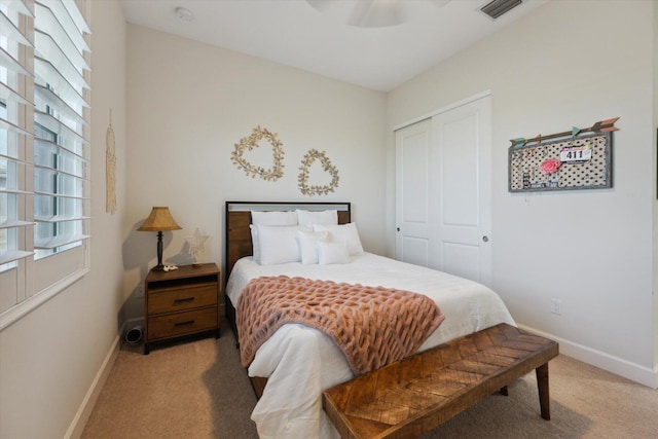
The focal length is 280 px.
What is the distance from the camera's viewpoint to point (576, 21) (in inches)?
83.8

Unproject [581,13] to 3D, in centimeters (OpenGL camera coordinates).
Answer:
(189, 154, -210)

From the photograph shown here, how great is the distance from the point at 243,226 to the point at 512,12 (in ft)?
10.3

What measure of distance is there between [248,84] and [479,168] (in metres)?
2.60

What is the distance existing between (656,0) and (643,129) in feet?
2.63

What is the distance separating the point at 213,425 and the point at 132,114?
2.60m

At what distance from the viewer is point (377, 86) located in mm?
3811

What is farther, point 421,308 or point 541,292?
point 541,292

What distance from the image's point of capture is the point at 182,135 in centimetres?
278

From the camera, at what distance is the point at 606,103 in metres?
1.99

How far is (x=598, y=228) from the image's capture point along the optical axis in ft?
6.70

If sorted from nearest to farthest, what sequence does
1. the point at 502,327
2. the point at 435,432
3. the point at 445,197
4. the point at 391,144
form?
the point at 435,432
the point at 502,327
the point at 445,197
the point at 391,144

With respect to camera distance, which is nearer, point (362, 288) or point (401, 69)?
point (362, 288)

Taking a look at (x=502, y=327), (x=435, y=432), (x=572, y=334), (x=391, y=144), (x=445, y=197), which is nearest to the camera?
(x=435, y=432)

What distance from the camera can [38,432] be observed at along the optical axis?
1032 mm

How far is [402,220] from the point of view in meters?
3.77

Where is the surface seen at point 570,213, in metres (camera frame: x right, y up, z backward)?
(1.88, 0.05, -2.19)

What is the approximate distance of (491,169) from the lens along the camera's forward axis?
106 inches

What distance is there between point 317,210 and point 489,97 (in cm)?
215

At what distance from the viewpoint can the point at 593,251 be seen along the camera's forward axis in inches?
81.7

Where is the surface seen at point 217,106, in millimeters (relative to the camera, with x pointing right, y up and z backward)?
(-1163, 1179, -2922)

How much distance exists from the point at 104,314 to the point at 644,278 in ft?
11.8

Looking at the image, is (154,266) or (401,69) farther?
(401,69)
